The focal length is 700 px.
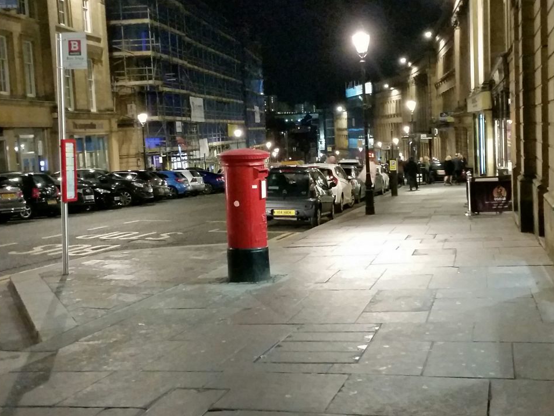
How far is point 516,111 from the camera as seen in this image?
1474cm

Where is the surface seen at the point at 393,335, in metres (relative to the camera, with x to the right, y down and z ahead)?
(1.08, 1.19, 6.57)

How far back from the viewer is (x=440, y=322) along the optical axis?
22.6 ft

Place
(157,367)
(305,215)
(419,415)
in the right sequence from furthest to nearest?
(305,215) → (157,367) → (419,415)

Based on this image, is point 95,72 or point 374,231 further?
point 95,72

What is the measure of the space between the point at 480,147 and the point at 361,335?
1056 inches

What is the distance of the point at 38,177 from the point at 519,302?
21.3m

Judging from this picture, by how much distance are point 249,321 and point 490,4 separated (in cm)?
2352

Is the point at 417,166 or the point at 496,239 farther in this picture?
the point at 417,166

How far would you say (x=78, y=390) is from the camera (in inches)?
229

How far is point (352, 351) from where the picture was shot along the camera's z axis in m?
6.20

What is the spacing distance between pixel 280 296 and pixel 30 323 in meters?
3.02

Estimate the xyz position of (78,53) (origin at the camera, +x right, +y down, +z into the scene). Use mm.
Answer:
(-2946, -2290, 10423)

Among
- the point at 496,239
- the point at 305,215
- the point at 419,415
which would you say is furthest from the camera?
the point at 305,215

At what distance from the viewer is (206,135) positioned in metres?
72.4

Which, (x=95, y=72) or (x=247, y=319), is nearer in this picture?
(x=247, y=319)

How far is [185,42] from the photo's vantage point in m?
64.0

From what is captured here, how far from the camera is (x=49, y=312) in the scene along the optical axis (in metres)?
8.65

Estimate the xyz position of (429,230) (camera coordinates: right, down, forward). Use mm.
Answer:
(3152, 463, 14499)

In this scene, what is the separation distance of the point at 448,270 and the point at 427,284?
3.31 ft

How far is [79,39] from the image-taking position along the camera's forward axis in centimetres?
1044

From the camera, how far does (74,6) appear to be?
142 feet

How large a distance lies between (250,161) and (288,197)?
8.89 m
